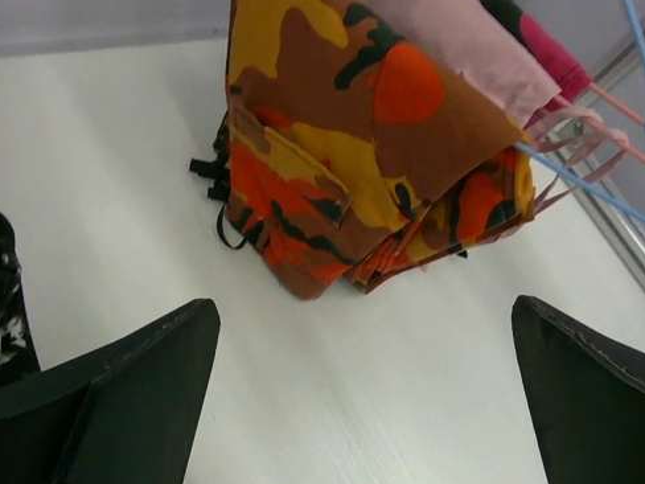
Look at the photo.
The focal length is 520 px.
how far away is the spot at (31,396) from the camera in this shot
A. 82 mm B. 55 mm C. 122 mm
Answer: A. 82 mm
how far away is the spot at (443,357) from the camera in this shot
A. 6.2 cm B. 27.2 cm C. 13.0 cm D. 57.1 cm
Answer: D. 57.1 cm
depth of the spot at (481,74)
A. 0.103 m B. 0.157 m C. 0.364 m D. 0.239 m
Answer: C. 0.364 m
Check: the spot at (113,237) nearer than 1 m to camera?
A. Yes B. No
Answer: A. Yes
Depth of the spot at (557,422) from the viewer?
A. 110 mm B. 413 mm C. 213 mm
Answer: A. 110 mm
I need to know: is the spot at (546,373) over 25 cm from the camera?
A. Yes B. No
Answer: B. No
